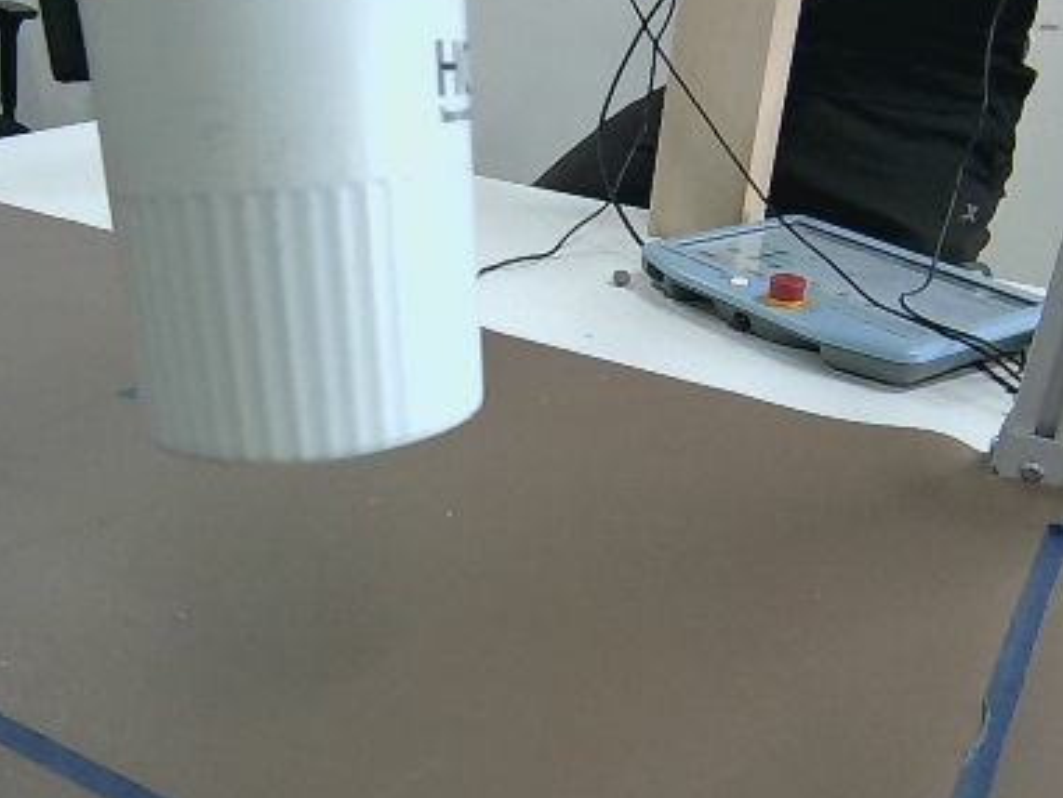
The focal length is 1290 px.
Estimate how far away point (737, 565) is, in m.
0.51
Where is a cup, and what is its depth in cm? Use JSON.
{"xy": [327, 143], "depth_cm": 25.5}
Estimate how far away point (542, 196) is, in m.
1.41
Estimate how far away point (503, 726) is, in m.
0.41
